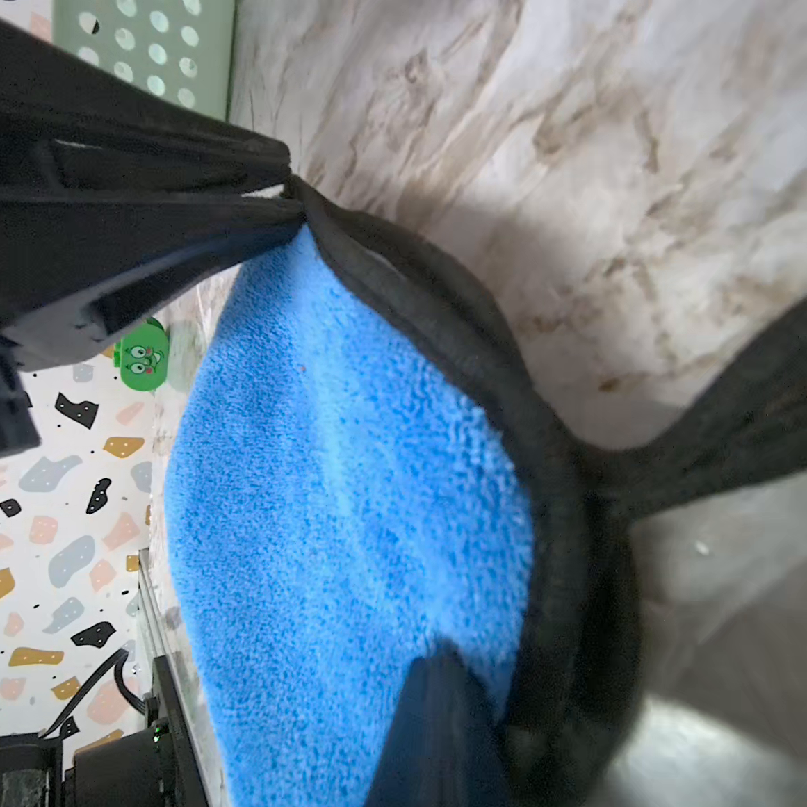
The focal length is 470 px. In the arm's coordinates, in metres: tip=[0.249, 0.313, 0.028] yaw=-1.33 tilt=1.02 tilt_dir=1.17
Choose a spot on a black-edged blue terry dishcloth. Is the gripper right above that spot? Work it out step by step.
Black-edged blue terry dishcloth: pixel (349, 516)
Going straight down, the gripper lands at: (490, 663)
Offset right in the picture ≈ -0.023 m
Offset up in the picture ≈ 0.028 m
Picture right, in the arm's axes = (cos(yaw), sin(yaw)) = (cos(-1.33), sin(-1.33)) = (0.238, -0.971)
Picture up, in the arm's axes = (-sin(yaw), cos(yaw)) = (0.971, 0.238)
Move = offset right · picture right + offset up · picture up = -0.023 · (0.238, -0.971) + 0.028 · (0.971, 0.238) = (0.022, 0.029) m
Goal = tip + move = (0.249, 0.313) + (0.022, 0.029) = (0.271, 0.342) m
Distance to move = √(0.022² + 0.029²) = 0.036 m
Lined up (within 0.02 m)? 0.036 ≥ 0.02, so no
